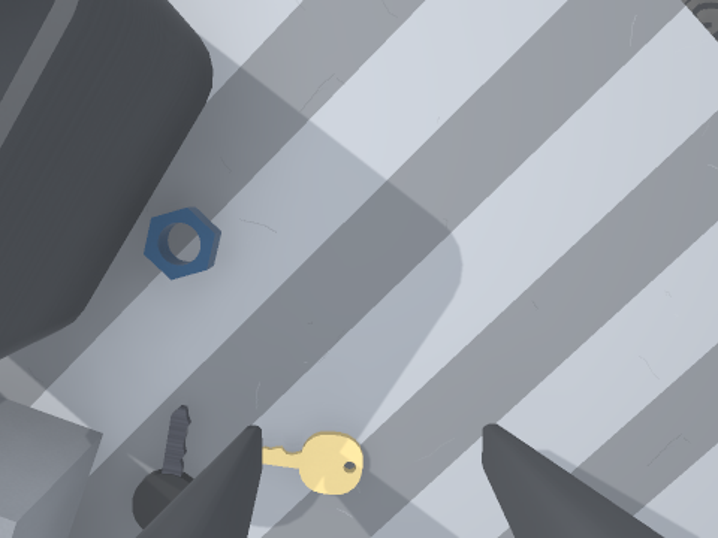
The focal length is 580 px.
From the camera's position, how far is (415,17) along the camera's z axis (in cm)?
17.2

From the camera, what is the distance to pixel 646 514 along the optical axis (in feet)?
0.640

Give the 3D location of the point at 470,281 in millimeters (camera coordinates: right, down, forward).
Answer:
(35, 4, 183)

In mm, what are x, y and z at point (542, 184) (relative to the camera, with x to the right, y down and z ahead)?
(56, -26, 180)

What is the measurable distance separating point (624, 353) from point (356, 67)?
12.2 cm

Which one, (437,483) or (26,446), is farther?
(437,483)

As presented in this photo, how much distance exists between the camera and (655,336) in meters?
0.187

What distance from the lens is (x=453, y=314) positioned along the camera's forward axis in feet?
0.603

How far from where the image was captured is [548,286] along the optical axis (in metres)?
0.184

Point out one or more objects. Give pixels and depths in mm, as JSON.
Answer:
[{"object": "bin", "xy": [20, 181], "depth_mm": 99}, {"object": "nut", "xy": [162, 247], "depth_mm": 171}, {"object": "key", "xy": [322, 462], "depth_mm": 186}]

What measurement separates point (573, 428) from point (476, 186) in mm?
85

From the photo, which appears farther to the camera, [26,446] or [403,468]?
[403,468]

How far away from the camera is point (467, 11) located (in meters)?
0.172

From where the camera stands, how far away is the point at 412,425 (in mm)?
188

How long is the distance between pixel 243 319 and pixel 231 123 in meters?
0.061

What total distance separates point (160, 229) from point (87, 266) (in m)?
0.023

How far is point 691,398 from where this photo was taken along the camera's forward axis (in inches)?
7.49
